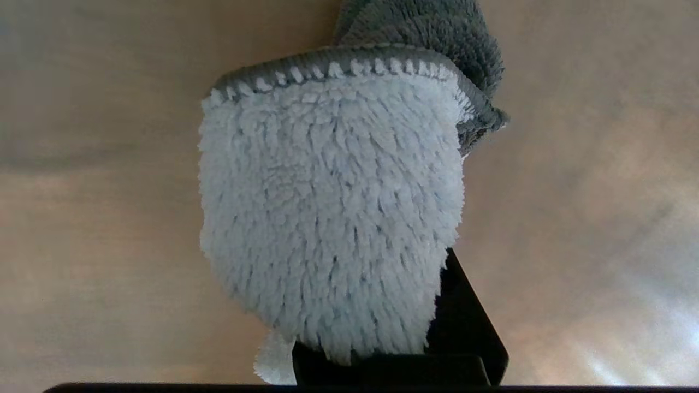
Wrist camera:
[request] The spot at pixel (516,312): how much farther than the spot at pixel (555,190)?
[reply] Just about 2.7 in.
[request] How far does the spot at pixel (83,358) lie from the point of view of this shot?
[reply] The depth is 7.9 in.
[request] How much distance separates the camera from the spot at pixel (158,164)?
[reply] About 5.9 in from the camera.
